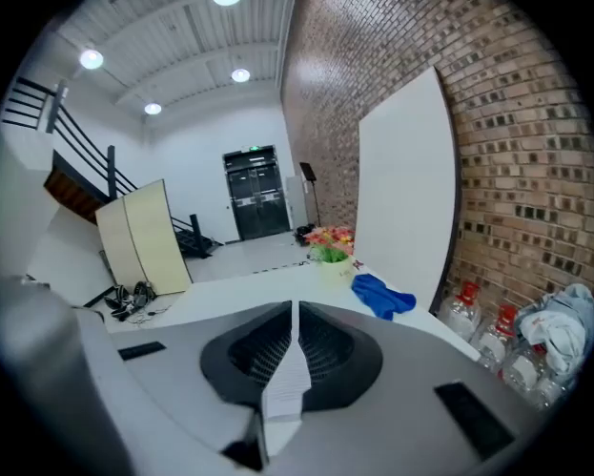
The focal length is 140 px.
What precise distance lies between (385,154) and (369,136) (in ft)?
1.009

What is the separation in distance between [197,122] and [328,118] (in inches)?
207.02

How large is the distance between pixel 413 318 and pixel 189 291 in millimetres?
821

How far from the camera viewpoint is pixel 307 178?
97.89 inches

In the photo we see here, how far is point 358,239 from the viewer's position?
52.81 inches

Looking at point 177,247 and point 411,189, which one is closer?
point 411,189

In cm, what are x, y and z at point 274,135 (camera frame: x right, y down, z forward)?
(-83.3, -374.4, 454.9)

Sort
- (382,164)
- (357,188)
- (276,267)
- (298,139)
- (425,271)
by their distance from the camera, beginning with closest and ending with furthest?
(425,271) → (382,164) → (357,188) → (276,267) → (298,139)

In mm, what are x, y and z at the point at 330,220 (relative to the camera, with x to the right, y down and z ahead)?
(657, -336, 2771)

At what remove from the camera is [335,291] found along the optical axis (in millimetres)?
442

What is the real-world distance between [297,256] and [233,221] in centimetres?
326.7

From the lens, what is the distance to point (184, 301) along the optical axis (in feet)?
1.557

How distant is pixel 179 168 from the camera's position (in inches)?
158.88

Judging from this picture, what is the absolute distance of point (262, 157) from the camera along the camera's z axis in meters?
4.722

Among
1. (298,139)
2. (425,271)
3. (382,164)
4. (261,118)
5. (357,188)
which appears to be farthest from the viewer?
(261,118)

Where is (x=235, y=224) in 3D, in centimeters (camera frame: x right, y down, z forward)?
(-229.5, -48.6, 505.2)

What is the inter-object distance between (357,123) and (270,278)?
5.711ft

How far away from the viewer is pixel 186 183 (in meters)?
4.247

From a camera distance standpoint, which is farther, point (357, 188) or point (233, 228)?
point (233, 228)

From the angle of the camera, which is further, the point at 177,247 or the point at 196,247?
the point at 196,247

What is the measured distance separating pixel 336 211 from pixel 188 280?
275.3 cm

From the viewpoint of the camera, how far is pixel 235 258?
11.209 ft

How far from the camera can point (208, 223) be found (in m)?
4.786
